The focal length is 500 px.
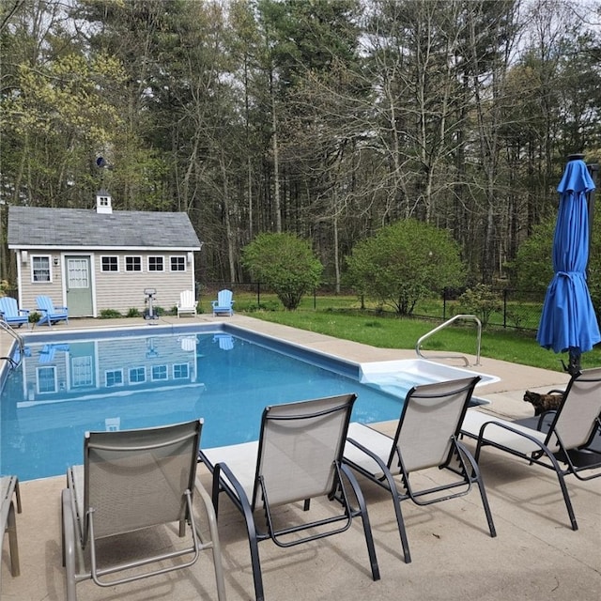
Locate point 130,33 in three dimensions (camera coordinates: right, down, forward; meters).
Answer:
(-7.13, -11.24, 20.98)

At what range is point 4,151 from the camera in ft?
64.3

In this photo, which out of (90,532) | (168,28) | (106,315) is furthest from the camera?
(168,28)

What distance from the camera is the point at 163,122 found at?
2338 centimetres

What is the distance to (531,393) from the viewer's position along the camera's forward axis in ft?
13.9

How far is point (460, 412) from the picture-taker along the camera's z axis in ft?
9.73

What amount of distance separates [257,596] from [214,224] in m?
25.6

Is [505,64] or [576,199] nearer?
[576,199]

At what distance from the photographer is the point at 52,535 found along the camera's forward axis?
9.15ft

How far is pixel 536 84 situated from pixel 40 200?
20165mm

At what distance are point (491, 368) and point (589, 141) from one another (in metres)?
17.1

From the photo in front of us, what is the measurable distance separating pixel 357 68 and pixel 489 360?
586 inches

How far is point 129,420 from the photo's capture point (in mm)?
6332

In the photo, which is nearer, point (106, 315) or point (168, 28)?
point (106, 315)

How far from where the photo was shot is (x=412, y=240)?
46.2 feet

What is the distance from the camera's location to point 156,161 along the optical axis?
2223cm

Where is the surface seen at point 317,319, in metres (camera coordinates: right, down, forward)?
(0.48, 0.53, 13.84)

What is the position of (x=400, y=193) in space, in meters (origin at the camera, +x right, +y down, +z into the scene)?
(4.28, -4.56, 21.34)

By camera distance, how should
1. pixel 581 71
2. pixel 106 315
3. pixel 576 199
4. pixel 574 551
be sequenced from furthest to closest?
pixel 581 71
pixel 106 315
pixel 576 199
pixel 574 551

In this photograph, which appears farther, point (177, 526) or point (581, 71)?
point (581, 71)

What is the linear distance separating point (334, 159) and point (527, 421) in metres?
17.8

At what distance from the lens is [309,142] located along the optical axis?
1848 cm

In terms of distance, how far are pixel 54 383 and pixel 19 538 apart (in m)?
5.92
